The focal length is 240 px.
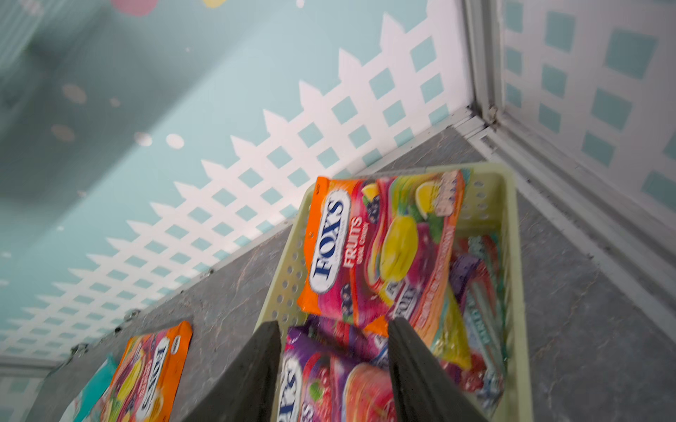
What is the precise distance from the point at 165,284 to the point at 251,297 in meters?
0.282

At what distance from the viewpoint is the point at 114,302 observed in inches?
20.77

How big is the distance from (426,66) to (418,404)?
14.45 inches

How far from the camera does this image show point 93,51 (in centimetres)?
24.8

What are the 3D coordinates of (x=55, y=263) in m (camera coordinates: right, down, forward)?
(-0.496, 0.099, 0.422)

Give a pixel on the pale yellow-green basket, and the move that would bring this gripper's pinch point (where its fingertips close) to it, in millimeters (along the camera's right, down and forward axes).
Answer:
(289, 263), offset (-50, 11, 174)

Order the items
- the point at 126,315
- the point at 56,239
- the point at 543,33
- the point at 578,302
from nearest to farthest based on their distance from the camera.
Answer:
the point at 578,302
the point at 543,33
the point at 56,239
the point at 126,315

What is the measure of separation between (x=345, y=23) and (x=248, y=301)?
38.8 cm

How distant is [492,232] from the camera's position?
22.6 cm

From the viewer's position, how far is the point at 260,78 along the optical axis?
296 millimetres

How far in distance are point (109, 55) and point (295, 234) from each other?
268mm

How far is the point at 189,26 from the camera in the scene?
9.83 inches

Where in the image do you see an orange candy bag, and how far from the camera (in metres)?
(377, 251), 0.208 metres

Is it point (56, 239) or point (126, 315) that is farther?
point (126, 315)

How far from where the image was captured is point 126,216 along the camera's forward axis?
1.271 ft

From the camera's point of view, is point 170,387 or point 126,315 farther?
point 126,315

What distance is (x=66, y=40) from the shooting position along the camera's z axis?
238 mm

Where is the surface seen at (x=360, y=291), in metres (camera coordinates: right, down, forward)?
(0.023, 0.069, 0.202)

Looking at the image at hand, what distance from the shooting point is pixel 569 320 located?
0.606 ft
